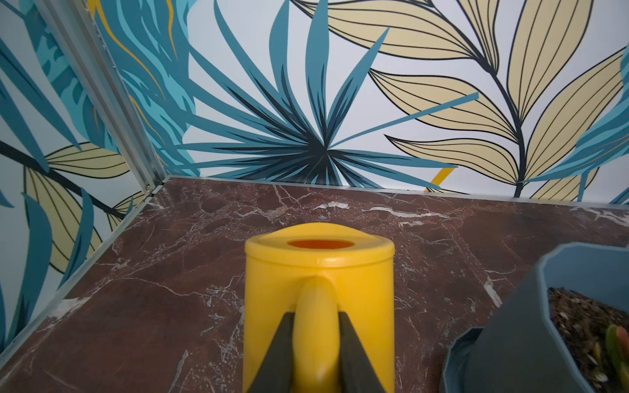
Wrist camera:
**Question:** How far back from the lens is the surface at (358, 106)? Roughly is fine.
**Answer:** 39 cm

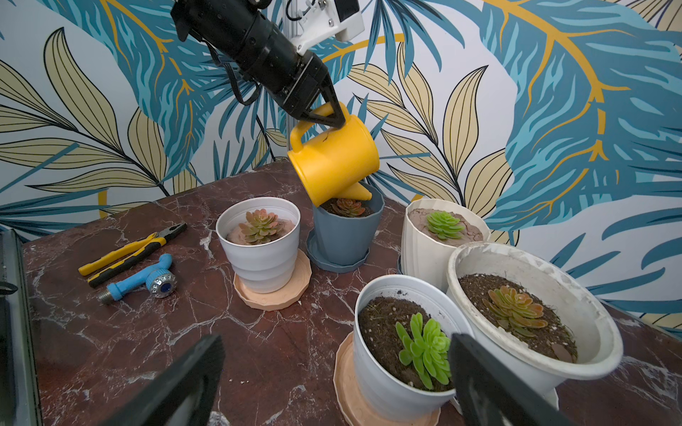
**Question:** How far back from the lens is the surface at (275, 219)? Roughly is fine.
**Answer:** 36 cm

